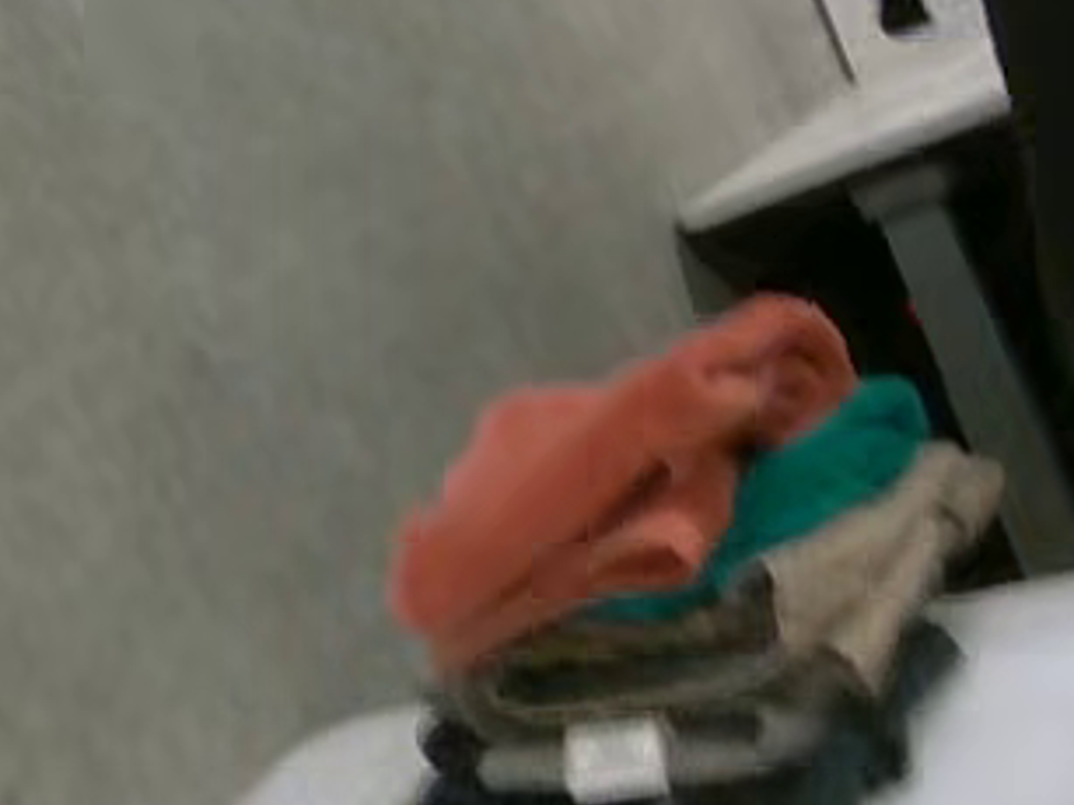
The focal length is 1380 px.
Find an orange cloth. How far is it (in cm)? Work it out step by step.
Position in the image: (585, 491)
Endpoints: (584, 386), (660, 586)
Apparent size = √((660 - 584)² + (586 - 386)²) = 214 px
True size ≈ 10.2 cm
Depth = focal length · true size / apparent size = 1380 · 10.2 / 214 = 65.8 cm
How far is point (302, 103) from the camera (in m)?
1.228
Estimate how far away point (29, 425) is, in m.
0.877
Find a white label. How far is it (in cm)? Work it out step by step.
Position in the image: (617, 761)
Endpoints: (563, 768), (663, 755)
Apparent size = √((663 - 563)² + (768 - 755)²) = 101 px
True size ≈ 4.6 cm
Depth = focal length · true size / apparent size = 1380 · 4.6 / 101 = 62.9 cm
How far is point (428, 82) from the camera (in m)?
1.413
